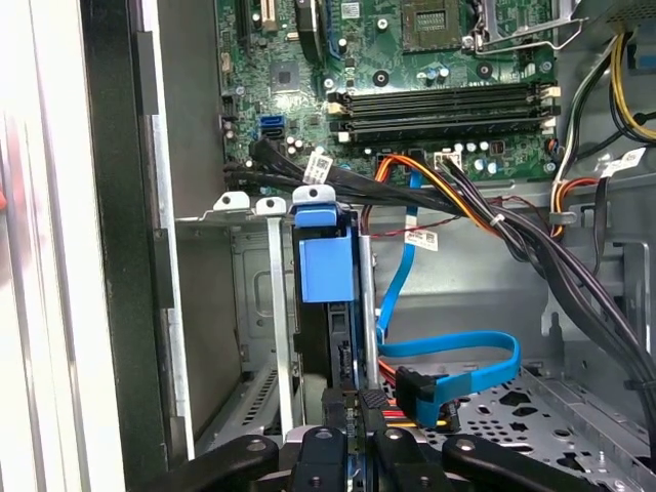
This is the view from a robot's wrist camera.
Operator: How far off is the grey cage at [256, 308] from whoever took this picture? (in millimeters) Just the number.
Robot: 329
Operator: depth from camera for the spot at [488, 26]
(in millimeters) Just the number.
Robot: 289
Operator: How far from the camera would you say the spot at [277, 428] is? (in millimeters) Just the number.
Robot: 221
Operator: For this image, is the spot at [582, 457] less than 140 millimetres away from the camera? Return a boolean.
Robot: False
Operator: I need to know which is nearer the camera, the spot at [624, 196] or the spot at [534, 296].
Robot: spot at [624, 196]
Operator: From where the camera stands, is the spot at [407, 477] or the spot at [403, 37] closer?
Robot: spot at [407, 477]
